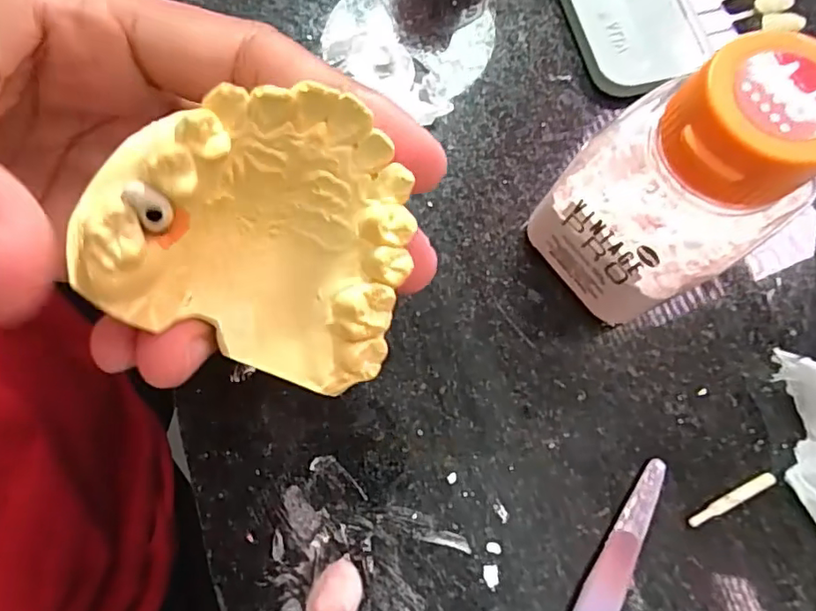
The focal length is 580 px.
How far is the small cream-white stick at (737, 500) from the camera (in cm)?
15.0
